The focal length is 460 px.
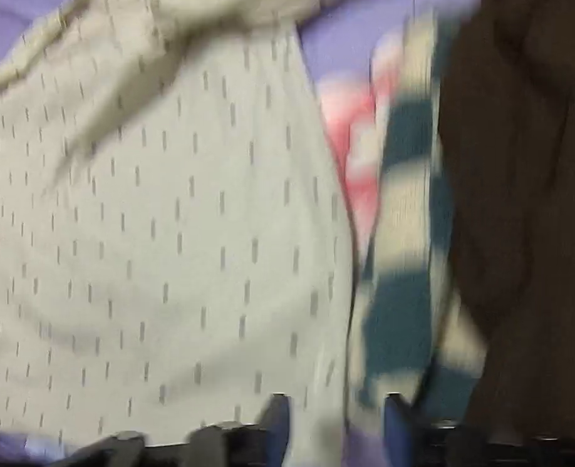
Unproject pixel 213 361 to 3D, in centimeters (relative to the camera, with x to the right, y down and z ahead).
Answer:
(-4.4, 7.3, 26.2)

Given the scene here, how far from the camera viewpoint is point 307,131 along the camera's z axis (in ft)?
0.875

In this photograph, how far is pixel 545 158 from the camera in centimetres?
17.3

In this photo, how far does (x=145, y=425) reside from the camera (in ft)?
0.862

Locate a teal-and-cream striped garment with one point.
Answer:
(403,261)

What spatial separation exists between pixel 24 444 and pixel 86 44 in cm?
35.0

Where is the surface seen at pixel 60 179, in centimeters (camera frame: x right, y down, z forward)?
(-18.4, -4.9, 34.8)

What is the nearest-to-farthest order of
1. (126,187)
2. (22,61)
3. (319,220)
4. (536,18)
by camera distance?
(536,18), (319,220), (126,187), (22,61)

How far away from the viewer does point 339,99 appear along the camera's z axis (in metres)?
0.267

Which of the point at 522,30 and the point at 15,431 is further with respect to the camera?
the point at 15,431

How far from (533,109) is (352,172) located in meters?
0.102

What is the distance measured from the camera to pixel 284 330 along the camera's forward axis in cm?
25.0

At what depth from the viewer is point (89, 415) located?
28.2 centimetres

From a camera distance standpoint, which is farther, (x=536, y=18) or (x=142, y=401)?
(x=142, y=401)

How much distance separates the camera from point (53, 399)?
0.303 metres

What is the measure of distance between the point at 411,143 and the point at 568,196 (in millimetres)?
74

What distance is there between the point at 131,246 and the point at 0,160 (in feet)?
0.761

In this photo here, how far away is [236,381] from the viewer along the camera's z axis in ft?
0.834
